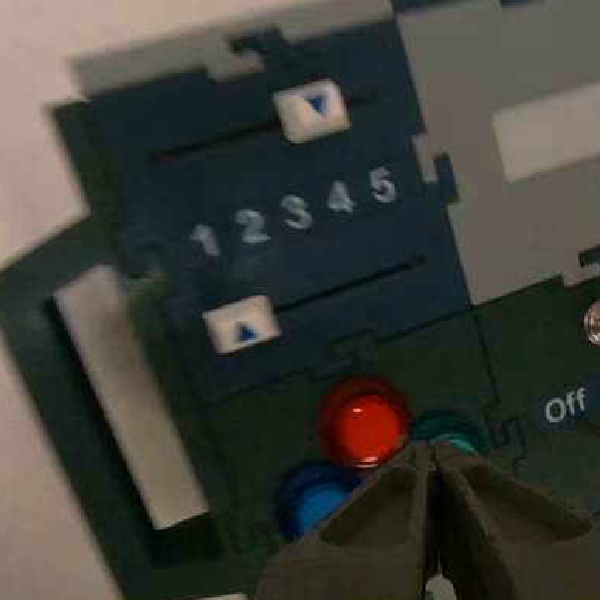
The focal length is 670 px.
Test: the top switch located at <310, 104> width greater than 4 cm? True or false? False
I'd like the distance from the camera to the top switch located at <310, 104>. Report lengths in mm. 206 mm
